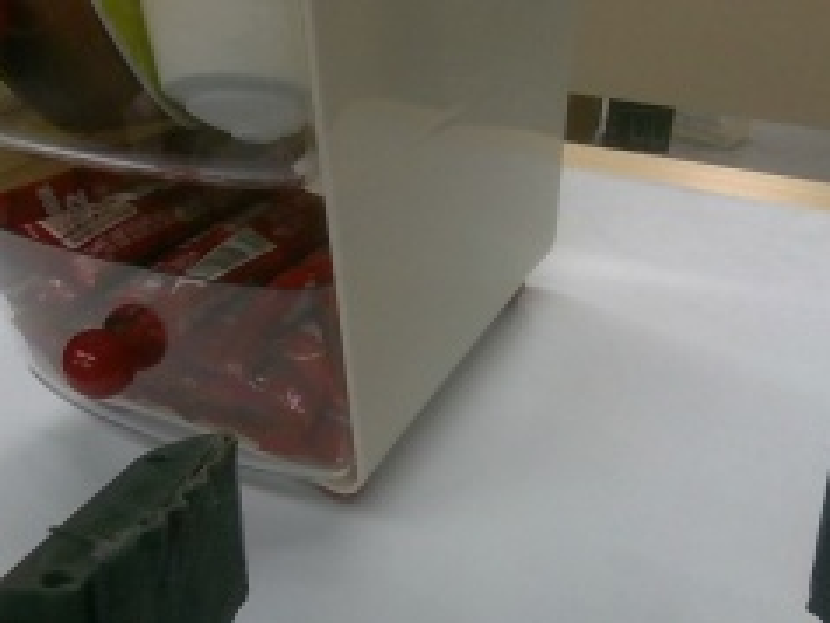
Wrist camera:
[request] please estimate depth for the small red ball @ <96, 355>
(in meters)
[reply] 0.184 meters
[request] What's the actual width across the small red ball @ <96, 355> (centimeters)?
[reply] 1.5 centimeters
